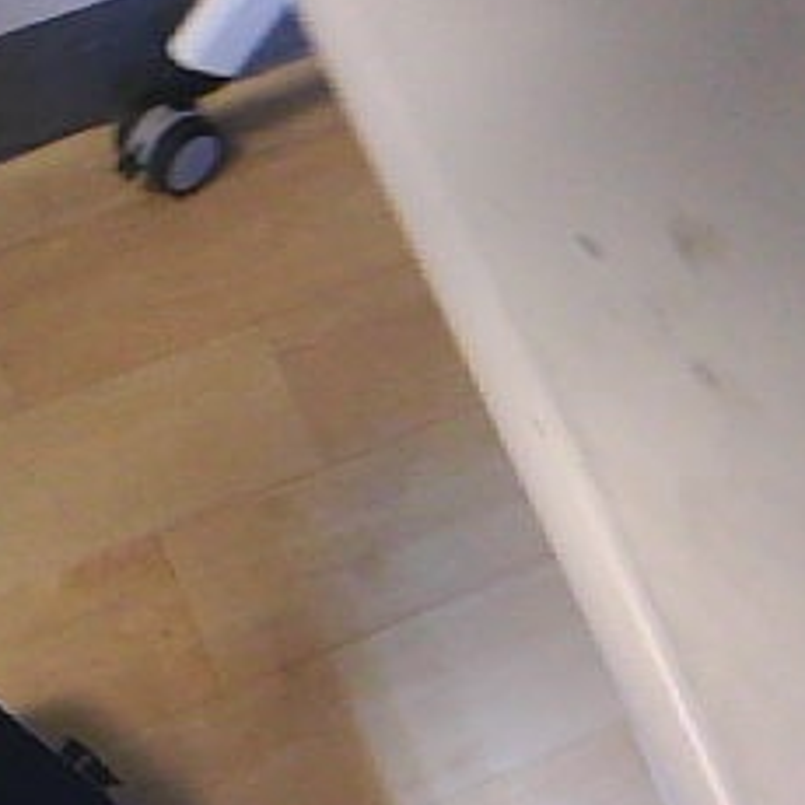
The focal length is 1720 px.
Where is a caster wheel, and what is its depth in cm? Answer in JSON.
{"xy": [169, 145], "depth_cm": 121.1}
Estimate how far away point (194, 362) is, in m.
1.222
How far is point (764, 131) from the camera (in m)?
0.390
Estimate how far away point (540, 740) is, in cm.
115.5
